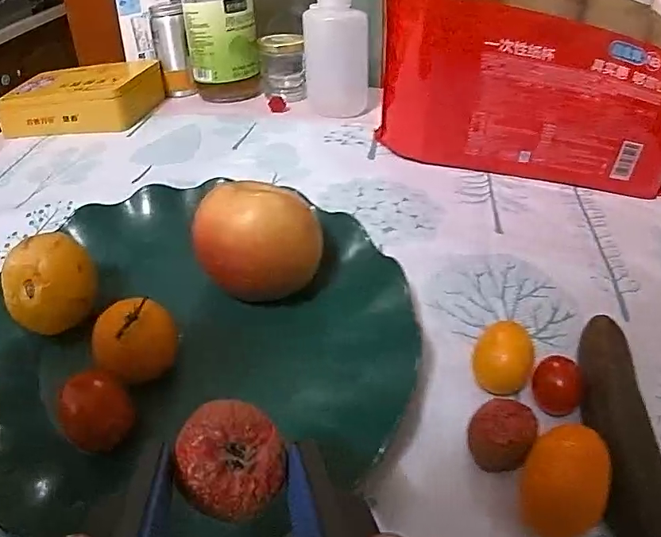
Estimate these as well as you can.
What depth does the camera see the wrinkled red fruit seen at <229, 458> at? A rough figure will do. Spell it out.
Eleven centimetres

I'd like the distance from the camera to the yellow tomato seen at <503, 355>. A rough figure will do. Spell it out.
Twenty-one centimetres

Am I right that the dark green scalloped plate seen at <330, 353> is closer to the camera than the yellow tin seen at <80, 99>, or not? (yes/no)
Yes

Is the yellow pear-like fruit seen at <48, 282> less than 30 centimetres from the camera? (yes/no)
Yes

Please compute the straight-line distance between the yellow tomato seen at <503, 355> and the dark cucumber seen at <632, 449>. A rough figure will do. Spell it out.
Eight centimetres

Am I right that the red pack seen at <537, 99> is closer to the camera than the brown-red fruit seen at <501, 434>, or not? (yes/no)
No

